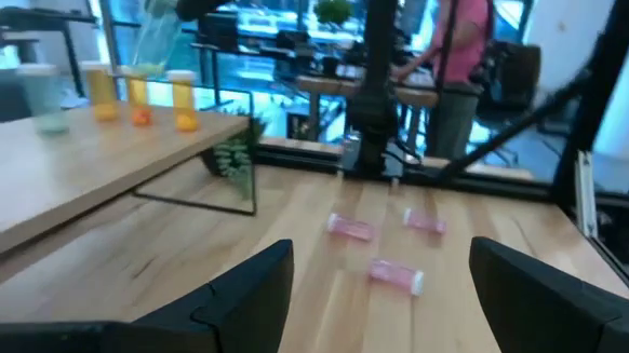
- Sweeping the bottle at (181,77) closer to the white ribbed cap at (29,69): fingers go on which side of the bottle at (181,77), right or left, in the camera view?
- Right
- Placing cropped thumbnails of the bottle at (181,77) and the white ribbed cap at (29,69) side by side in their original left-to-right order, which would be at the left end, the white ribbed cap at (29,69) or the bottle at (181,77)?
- The white ribbed cap
